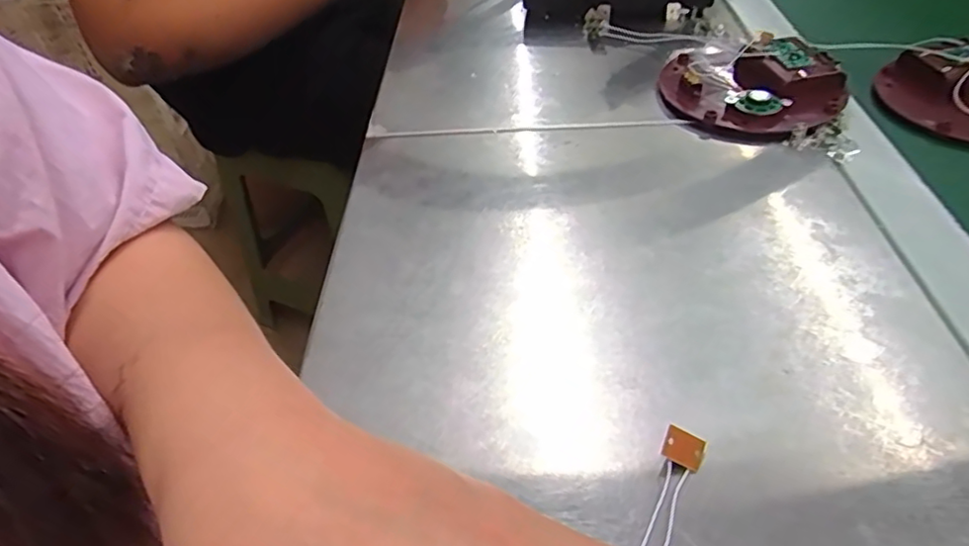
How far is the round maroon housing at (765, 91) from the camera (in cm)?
42.0
